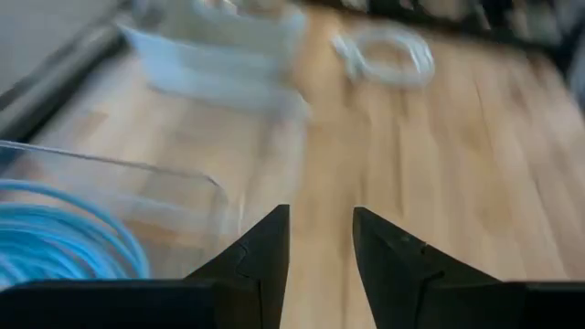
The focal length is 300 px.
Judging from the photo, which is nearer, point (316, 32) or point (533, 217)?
point (533, 217)

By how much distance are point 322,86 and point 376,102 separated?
83mm

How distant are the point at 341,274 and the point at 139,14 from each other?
0.37 m

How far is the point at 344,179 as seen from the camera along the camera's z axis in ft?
1.13

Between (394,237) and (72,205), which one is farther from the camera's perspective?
(72,205)

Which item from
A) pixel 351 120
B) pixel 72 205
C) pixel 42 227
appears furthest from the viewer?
pixel 351 120

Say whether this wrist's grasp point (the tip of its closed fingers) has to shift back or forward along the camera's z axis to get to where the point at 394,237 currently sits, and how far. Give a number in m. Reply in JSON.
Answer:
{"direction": "back", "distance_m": 0.031}

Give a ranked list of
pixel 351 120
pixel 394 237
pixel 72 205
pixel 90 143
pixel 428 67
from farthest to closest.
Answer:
pixel 428 67 > pixel 351 120 > pixel 90 143 > pixel 72 205 > pixel 394 237

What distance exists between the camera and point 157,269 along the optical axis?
259 millimetres

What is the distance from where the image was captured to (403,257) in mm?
68

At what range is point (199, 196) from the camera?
1.007 feet

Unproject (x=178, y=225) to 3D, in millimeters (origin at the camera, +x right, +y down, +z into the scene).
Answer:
(-113, 56, 285)

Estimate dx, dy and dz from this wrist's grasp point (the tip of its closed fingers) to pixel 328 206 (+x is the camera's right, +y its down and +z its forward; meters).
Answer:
(0.026, 0.023, 0.213)

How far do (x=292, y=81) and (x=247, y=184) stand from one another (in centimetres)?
18.9

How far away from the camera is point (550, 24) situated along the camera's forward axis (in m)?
0.58

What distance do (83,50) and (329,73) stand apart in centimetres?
34.3

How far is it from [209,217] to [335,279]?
0.14m

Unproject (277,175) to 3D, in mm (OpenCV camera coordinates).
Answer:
(-20, 10, 335)

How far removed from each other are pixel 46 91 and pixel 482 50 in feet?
2.33

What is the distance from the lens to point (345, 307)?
10.38 inches

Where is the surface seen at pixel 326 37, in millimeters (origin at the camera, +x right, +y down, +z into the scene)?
(56, -229, 520)

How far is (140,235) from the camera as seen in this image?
27.4cm

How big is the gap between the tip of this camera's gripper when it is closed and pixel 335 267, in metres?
0.19

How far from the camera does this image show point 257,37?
44.1 cm

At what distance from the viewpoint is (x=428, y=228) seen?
0.32m

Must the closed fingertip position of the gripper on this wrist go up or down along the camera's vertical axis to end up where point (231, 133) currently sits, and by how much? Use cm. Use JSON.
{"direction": "up", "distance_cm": 6.0}

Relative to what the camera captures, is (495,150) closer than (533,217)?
No
